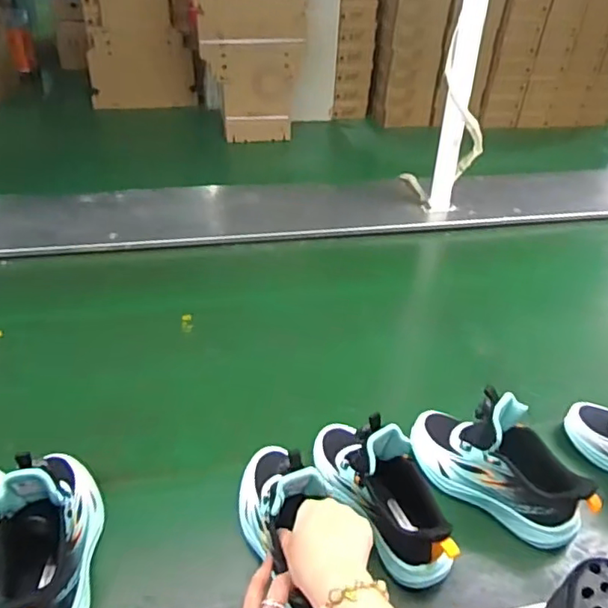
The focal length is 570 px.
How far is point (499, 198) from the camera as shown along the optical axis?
1.479 m

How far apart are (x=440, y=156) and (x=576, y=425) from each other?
0.638m

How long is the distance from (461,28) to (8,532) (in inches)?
40.76

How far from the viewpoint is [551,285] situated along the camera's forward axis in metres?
1.187

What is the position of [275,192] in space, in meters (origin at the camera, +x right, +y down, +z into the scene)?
(-0.064, -0.258, 1.313)

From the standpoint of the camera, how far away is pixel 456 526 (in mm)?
723

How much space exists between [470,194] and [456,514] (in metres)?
0.946

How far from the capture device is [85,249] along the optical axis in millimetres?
1064

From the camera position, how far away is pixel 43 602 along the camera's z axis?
20.05 inches

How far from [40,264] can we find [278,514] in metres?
0.704

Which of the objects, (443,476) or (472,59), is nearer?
(443,476)

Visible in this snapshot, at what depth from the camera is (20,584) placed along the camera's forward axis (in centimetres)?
56.1

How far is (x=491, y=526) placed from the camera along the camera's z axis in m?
0.714

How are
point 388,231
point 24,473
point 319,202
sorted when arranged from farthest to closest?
1. point 319,202
2. point 388,231
3. point 24,473

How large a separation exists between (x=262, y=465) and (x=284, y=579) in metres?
0.163

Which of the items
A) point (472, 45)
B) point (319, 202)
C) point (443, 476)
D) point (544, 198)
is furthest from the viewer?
point (544, 198)

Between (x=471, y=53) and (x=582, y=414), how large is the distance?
27.11 inches

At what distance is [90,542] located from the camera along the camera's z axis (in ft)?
1.999

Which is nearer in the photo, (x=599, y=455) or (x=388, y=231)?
(x=599, y=455)

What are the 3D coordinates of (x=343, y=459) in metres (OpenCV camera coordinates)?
(0.047, 0.181, 0.665)

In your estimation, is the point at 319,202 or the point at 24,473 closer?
the point at 24,473

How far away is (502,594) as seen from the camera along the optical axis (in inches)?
24.05

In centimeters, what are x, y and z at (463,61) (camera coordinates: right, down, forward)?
(30.2, -45.8, 105.7)
